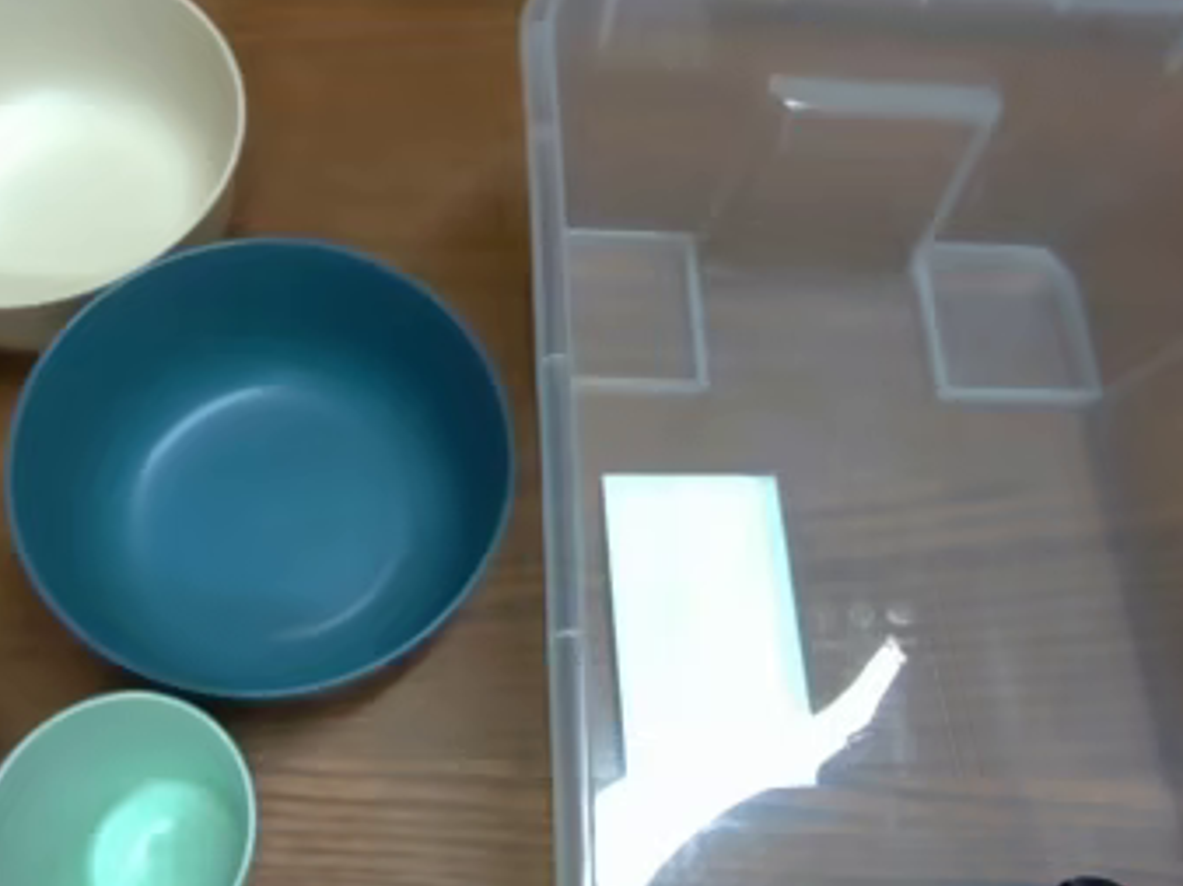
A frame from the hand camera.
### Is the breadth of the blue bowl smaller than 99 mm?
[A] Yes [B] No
B

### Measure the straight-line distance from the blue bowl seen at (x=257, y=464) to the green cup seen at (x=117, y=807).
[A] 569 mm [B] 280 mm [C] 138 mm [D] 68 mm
C

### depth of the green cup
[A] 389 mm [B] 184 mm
A

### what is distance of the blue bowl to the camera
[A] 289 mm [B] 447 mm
B

